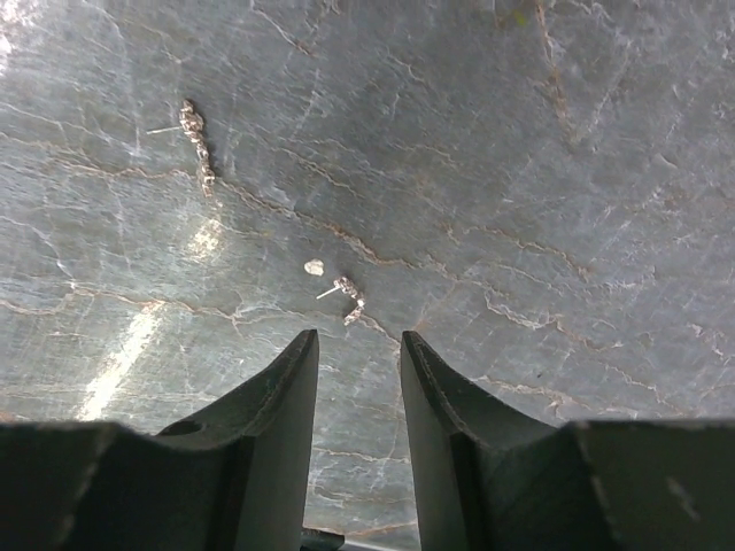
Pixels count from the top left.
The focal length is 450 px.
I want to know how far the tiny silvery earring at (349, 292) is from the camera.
169 mm
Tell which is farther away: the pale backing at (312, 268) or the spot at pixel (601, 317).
the spot at pixel (601, 317)
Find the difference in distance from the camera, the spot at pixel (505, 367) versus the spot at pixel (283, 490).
129 mm
